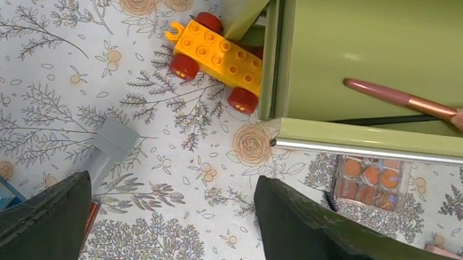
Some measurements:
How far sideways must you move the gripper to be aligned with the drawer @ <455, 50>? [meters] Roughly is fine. right by 0.23 m
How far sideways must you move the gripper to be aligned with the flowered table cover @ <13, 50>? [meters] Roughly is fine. left by 0.15 m
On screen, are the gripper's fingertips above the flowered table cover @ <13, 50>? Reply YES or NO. NO
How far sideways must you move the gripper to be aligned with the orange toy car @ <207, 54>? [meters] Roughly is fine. right by 0.03 m
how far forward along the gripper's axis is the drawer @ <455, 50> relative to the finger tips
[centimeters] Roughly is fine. 18 cm
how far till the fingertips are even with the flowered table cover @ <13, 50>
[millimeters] 210 mm
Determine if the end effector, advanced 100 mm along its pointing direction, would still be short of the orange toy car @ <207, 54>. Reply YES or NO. YES
